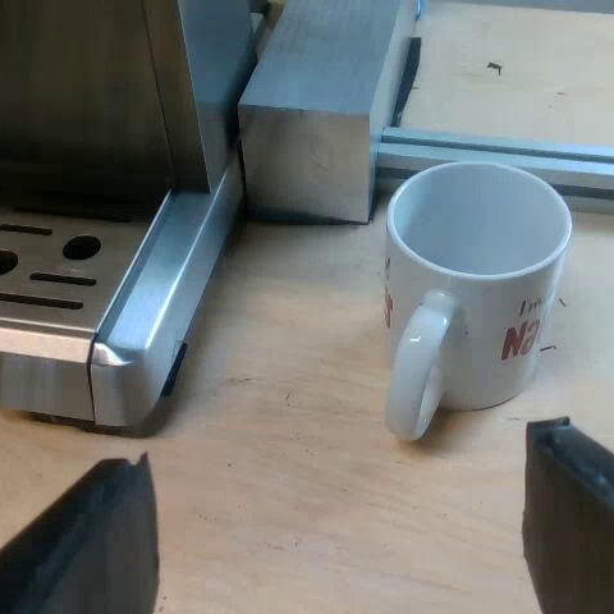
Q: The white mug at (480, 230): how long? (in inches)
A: My estimate is 4.7 in.
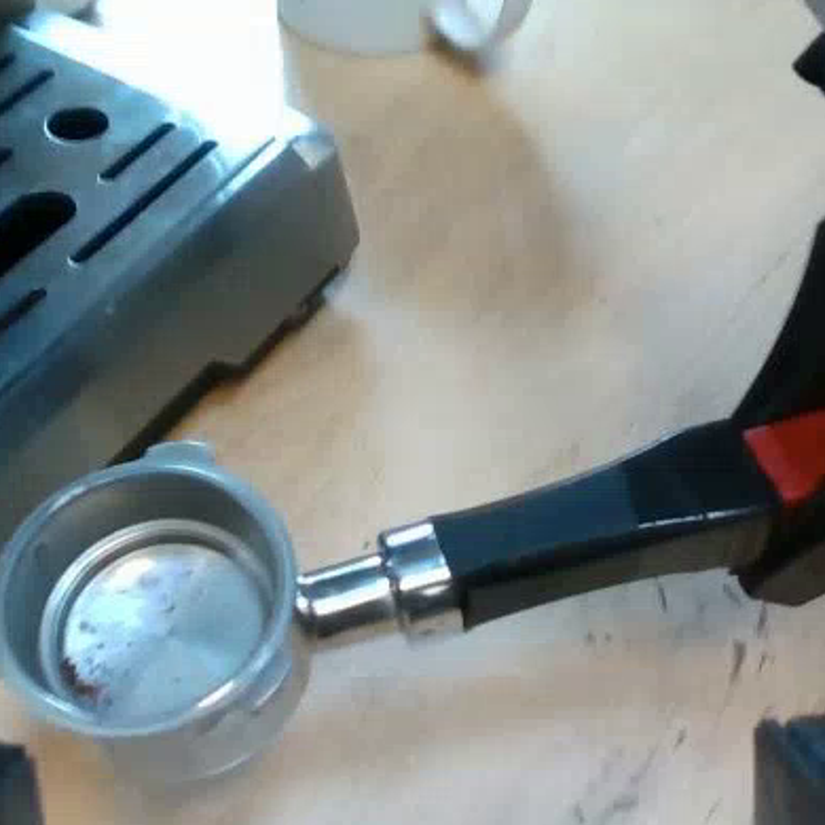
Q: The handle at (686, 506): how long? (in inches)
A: My estimate is 2.7 in.
